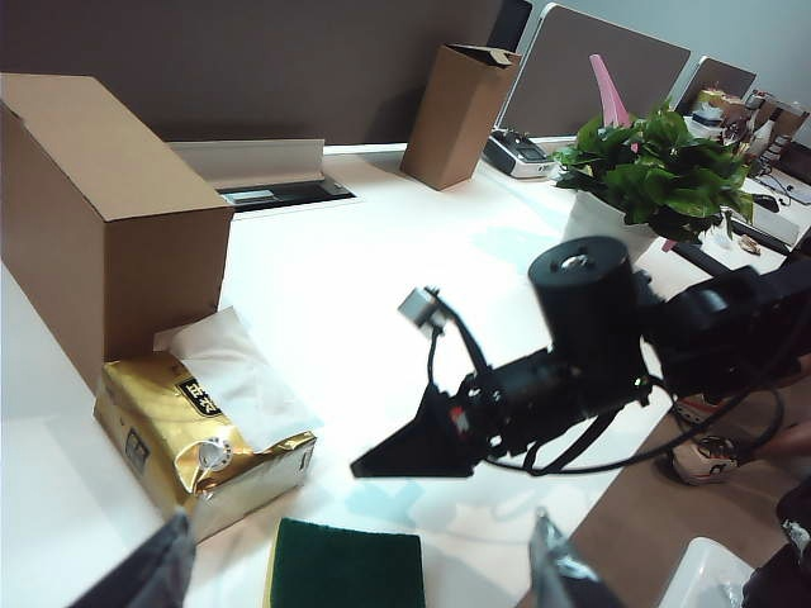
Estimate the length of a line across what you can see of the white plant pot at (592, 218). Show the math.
Physical size ≈ 13.8 cm
Opposite edges: (570, 214), (653, 242)
Size in the image = sqrt((653 - 570)^2 + (242 - 214)^2) = 88 px
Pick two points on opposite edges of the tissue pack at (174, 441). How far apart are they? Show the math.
Physical size ≈ 15.1 cm
Opposite edges: (96, 398), (274, 497)
Size in the image = sqrt((274 - 96)^2 + (497 - 398)^2) = 204 px
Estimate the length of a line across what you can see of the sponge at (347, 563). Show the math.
Physical size ≈ 10.1 cm
Opposite edges: (273, 563), (421, 563)
Size in the image = 421 - 273 = 148 px
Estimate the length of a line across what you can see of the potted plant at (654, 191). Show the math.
Physical size ≈ 18.7 cm
Opposite edges: (638, 119), (664, 235)
Size in the image = sqrt((664 - 638)^2 + (235 - 119)^2) = 119 px
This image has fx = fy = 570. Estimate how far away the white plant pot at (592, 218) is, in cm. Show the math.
Depth = focal length * physical size / size in the image = 570 * 13.8 / 88 = 89.4 cm
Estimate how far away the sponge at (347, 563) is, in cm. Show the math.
Depth = focal length * physical size / size in the image = 570 * 10.1 / 148 = 38.9 cm
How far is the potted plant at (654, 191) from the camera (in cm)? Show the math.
Depth = focal length * physical size / size in the image = 570 * 18.7 / 119 = 89.6 cm
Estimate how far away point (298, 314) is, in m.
0.636
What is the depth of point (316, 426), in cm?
46.1
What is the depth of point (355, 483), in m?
0.476
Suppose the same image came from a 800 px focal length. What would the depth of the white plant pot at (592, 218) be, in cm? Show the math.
Depth = focal length * physical size / size in the image = 800 * 13.8 / 88 = 125.5 cm
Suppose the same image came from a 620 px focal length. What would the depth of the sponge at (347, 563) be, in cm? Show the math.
Depth = focal length * physical size / size in the image = 620 * 10.1 / 148 = 42.3 cm
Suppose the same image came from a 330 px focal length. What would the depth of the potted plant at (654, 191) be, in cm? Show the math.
Depth = focal length * physical size / size in the image = 330 * 18.7 / 119 = 51.9 cm
